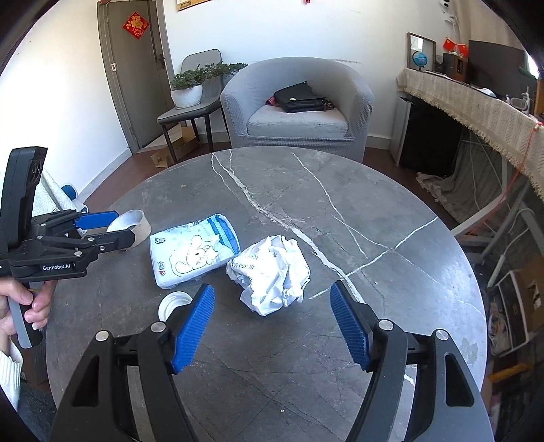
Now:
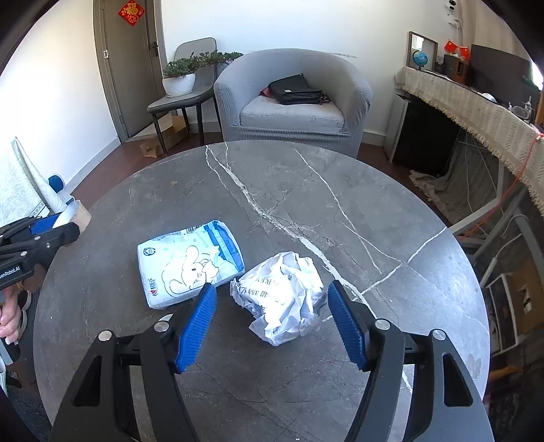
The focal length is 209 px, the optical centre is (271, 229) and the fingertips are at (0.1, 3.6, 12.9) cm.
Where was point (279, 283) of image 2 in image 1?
[265, 259]
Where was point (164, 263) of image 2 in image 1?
[172, 249]
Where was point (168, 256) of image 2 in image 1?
[176, 244]
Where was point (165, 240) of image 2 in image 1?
[173, 232]
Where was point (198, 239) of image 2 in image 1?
[202, 229]
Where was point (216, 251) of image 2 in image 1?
[217, 238]
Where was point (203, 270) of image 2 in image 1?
[205, 254]
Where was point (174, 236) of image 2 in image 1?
[182, 228]
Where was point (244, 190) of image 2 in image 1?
[244, 190]
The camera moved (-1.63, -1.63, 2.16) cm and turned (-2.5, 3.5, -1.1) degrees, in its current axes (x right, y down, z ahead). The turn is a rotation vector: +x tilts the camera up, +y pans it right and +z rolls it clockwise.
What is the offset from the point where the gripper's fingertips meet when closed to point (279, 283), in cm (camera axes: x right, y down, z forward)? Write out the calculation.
Same point in image 1: (265, 259)
Lens distortion: small
Corrected for the turn = (265, 259) rotated by (2.5, -3.5, 1.1) degrees = (252, 250)
Shift in y = 250 − 283 = -33 px
Pixels from centre = 250 − 229 = 21 px
Depth = (focal length × move down − pixels from centre × move ahead) / shift = (209 × (-1.63) − 21 × 2.16) / (-33) = (-340.67 − 45.36) / (-33) = -386.03 / (-33) = 11.7 cm
Right of the camera = (x − centre x) × depth / focal length = (279 − 271) × 11.7 / 209 = 0.4 cm
Down from the camera = (y − centre y) × depth / focal length = (283 − 229) × 11.7 / 209 = 3.0 cm
From the fingertips = (right, down, depth) − fingertips = (0.4, 3.0, 11.7) − (0.1, 3.6, 12.9) = (0.3, -0.6, -1.2) cm
Would the fingertips close on that exact spot? yes
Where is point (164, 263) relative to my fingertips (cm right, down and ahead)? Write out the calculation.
Same point in image 1: (172, 249)
Lens distortion: significant, but it mostly cancels in the depth
Corrected for the turn = (172, 249) rotated by (2.5, -3.5, 1.1) degrees = (156, 238)
Shift in y = 238 − 263 = -25 px
Pixels from centre = 238 − 229 = 9 px
Depth = (focal length × move down − pixels from centre × move ahead) / shift = (209 × (-1.63) − 9 × 2.16) / (-25) = (-340.67 − 19.44) / (-25) = -360.11 / (-25) = 14.4 cm
Right of the camera ≈ -8.3 cm
Down from the camera ≈ 2.6 cm
From the fingertips = (right, down, depth) − fingertips = (-8.3, 2.6, 14.4) − (0.1, 3.6, 12.9) = (-8.4, -1.0, 1.5) cm
Would the fingertips close on that exact spot? no
